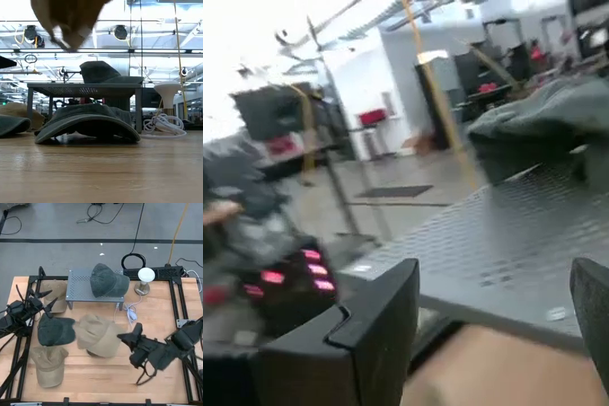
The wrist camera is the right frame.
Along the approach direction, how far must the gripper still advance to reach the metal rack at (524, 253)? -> 11.9 centimeters
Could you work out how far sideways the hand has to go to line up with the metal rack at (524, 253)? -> right 3.2 centimeters
